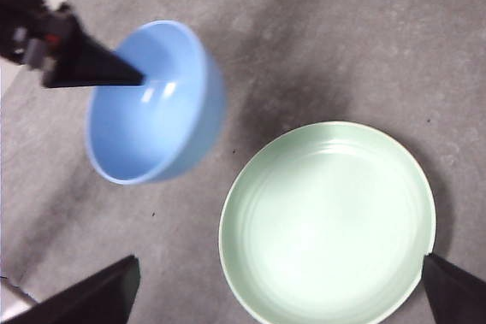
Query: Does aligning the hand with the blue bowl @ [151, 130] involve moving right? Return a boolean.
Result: False
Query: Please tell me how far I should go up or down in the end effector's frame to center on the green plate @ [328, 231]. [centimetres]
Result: Down by 10.6cm.
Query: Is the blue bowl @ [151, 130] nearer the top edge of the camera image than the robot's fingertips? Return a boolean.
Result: True.
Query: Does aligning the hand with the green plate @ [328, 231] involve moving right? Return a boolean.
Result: True
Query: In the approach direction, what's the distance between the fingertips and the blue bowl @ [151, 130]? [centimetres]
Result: ~25.6cm.
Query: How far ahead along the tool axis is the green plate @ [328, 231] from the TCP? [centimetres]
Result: ~20.8cm.
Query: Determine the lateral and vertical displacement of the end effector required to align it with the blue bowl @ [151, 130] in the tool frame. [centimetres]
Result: Left by 12.4cm, down by 2.3cm.
